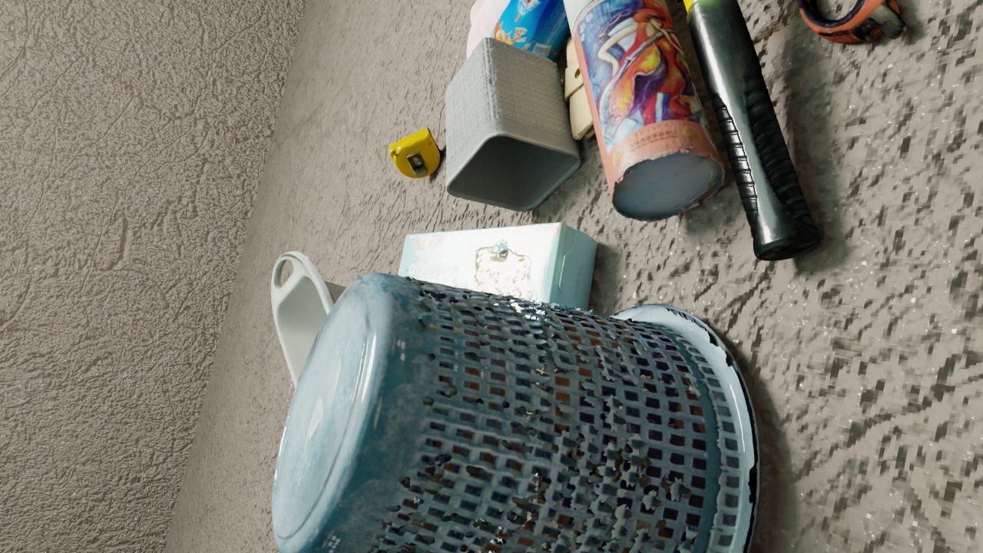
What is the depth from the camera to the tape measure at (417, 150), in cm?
87.2
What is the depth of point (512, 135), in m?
0.56
